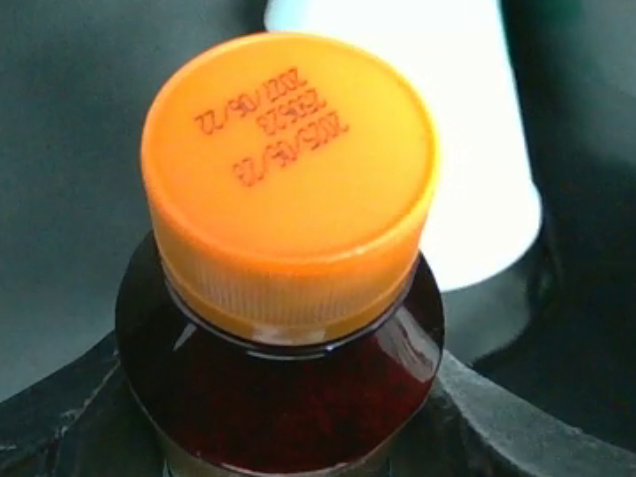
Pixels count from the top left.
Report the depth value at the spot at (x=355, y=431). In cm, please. Relative to the camera, the spot at (x=355, y=431) sits at a depth of 8.1 cm.
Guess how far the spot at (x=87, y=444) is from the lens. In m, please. Looking through the camera, the spot at (x=87, y=444) is about 0.082 m away.
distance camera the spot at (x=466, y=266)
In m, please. The spot at (x=466, y=266) appears at a camera distance of 0.154 m.
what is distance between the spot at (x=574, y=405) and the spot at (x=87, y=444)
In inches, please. From the spot at (x=574, y=405) to the spot at (x=87, y=444) it is 6.3 in.
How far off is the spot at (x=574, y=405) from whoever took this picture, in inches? The spot at (x=574, y=405) lies at roughly 8.0 in from the camera.
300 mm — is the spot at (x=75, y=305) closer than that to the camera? yes
